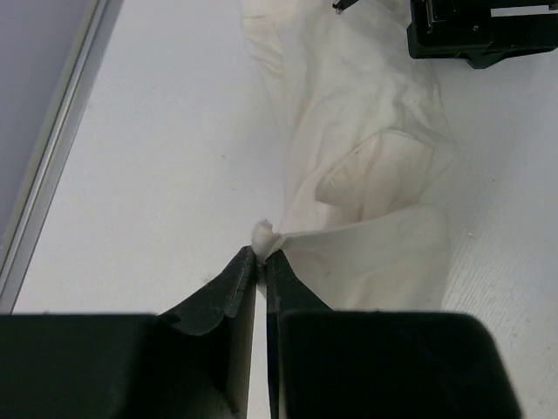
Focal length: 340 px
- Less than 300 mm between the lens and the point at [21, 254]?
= No
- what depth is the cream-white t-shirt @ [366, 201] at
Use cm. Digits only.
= 31
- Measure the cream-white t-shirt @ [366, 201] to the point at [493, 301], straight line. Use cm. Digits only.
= 14
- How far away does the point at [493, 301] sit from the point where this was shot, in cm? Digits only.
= 30
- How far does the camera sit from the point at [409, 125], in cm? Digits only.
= 31
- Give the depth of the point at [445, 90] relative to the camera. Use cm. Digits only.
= 31
